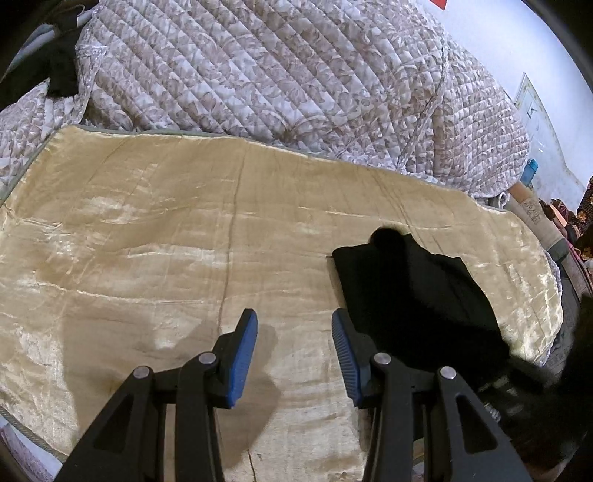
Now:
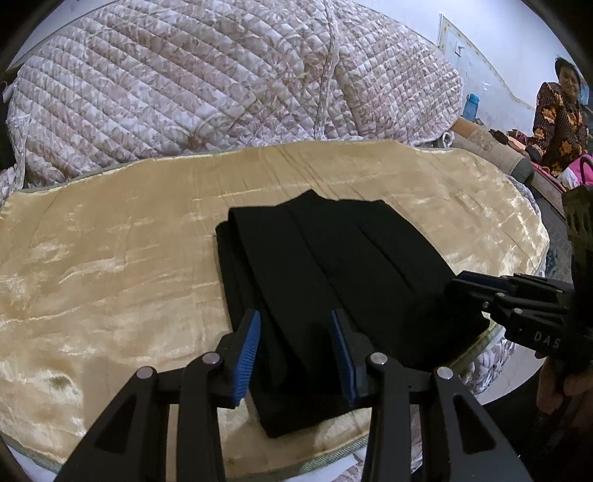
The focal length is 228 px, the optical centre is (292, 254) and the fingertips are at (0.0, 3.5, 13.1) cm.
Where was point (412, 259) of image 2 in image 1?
[480, 323]
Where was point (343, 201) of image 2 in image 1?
[437, 256]
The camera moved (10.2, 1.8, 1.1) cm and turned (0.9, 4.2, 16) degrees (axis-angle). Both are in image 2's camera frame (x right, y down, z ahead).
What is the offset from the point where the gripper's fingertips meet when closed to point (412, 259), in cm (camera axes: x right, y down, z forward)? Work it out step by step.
In image 1: (480, 323)
Lens distortion: too large to triangulate
Depth by eye ≈ 19.3 cm
Right of the camera ≈ 11.2 cm
Down from the camera ≈ 0.4 cm
From the fingertips = (right, down, depth) - fingertips = (11.2, 0.4, 19.3) - (0.0, 3.5, 13.1) = (11.2, -3.1, 6.2) cm
Between the fingers? no
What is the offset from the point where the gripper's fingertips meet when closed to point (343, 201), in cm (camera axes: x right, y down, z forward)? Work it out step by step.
In image 1: (437, 256)
Lens distortion: too large to triangulate
Depth by eye ≈ 25.2 cm
Right of the camera ≈ 5.8 cm
Down from the camera ≈ -6.0 cm
From the fingertips = (right, down, depth) - fingertips = (5.8, -6.0, 25.2) - (0.0, 3.5, 13.1) = (5.8, -9.5, 12.1) cm
Between the fingers? no
